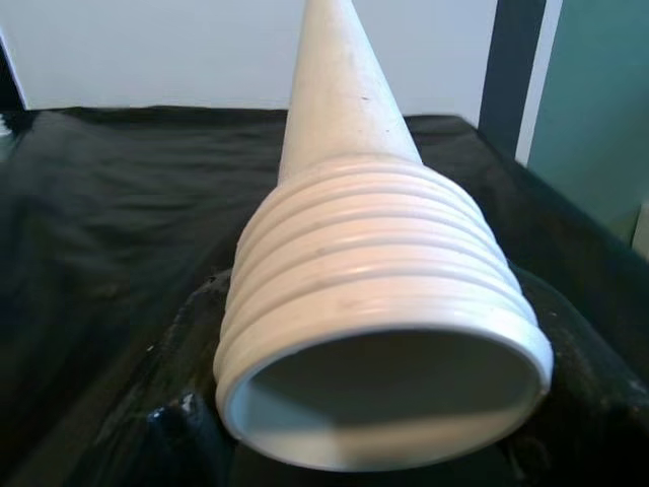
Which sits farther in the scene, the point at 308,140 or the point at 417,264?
the point at 308,140

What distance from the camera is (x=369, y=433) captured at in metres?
0.072

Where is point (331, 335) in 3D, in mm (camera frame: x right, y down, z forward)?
(1, 12, 49)

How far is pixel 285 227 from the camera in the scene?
6.1cm

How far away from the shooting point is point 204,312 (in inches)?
2.71

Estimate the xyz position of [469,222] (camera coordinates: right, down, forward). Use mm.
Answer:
(23, -3, 64)

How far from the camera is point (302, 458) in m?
0.067

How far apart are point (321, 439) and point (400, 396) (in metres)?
0.016

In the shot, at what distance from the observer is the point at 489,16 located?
22.36 inches

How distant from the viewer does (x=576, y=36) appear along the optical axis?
0.582 metres

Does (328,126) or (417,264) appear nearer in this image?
(417,264)

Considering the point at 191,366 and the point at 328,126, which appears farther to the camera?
the point at 328,126

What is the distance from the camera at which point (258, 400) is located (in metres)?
0.065

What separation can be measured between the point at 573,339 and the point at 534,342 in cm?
1.1

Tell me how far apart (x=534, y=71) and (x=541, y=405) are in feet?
2.156

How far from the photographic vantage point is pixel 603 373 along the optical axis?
57 millimetres

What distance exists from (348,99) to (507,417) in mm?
76

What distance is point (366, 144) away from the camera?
3.33 inches

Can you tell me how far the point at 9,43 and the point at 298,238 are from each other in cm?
83.1

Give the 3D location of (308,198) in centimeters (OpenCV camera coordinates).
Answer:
(-0.2, -0.6, 6.2)

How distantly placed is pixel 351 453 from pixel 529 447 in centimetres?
2.9
